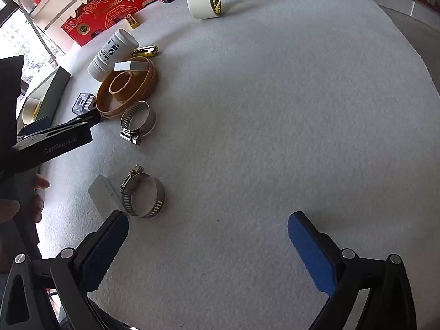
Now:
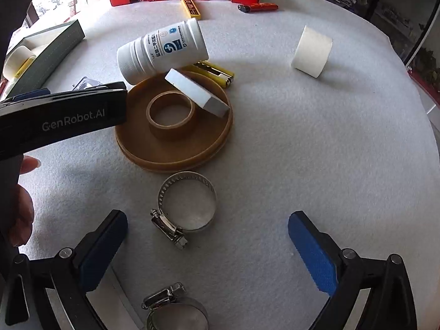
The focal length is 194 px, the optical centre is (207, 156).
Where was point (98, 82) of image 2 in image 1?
[88, 93]
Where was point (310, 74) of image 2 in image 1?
[210, 17]
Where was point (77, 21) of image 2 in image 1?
[60, 67]
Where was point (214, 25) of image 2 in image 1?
[148, 23]
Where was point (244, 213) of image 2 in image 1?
[171, 111]
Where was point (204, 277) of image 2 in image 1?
[155, 159]
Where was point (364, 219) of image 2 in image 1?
[280, 81]
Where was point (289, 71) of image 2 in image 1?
[198, 23]
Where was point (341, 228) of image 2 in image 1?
[253, 94]
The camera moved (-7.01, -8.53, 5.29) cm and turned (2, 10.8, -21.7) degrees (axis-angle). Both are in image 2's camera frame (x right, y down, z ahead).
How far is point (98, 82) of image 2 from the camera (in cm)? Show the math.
In image 1: (88, 93)
Lens distortion: too large to triangulate
Depth ≈ 16.1 cm
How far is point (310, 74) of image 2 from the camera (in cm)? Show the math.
In image 1: (210, 17)
Lens distortion: too large to triangulate
Depth ≈ 16.1 cm
